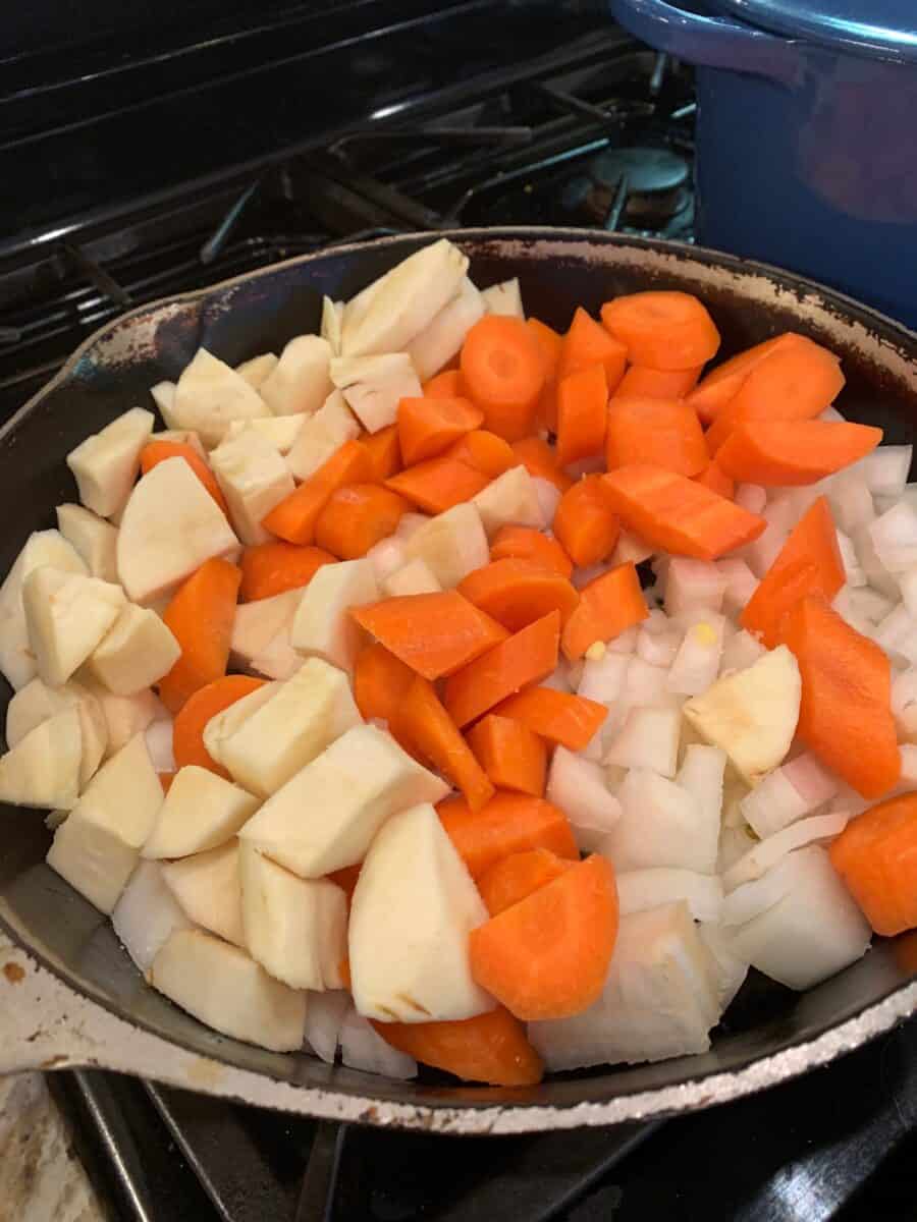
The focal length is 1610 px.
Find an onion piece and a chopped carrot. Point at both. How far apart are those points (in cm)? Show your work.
Onion piece: at (805, 925), depth ~ 34.8 cm
Chopped carrot: at (844, 696), depth ~ 37.2 cm
Gap across the image ~ 5.1 cm
Depth gap = 37.2 - 34.8 = 2.4 cm
Total distance = sqrt(gap across the image**2 + depth gap**2) = sqrt(5.1**2 + 2.4**2) = 5.6 cm
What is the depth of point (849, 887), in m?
0.35
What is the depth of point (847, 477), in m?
0.43
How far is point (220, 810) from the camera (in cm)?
36.2
